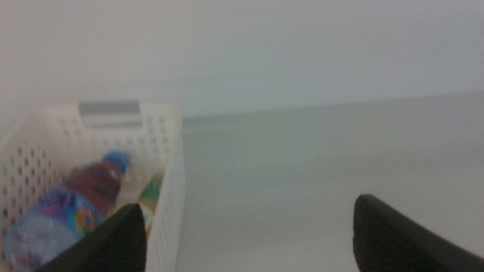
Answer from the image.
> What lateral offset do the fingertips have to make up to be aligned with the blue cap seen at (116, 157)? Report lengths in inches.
left by 6.5 in
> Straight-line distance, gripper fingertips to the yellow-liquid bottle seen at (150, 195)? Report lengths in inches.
12.6 in
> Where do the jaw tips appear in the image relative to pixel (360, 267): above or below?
above
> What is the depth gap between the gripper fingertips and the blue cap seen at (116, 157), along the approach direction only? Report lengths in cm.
30.6 cm
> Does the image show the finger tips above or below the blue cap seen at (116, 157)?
below
